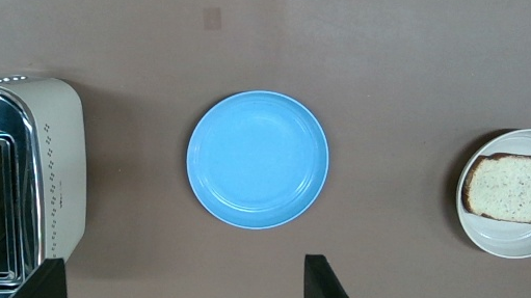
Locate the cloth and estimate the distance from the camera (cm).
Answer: I don't see any cloth in this image.
Point to a blue plate.
Answer: 259,160
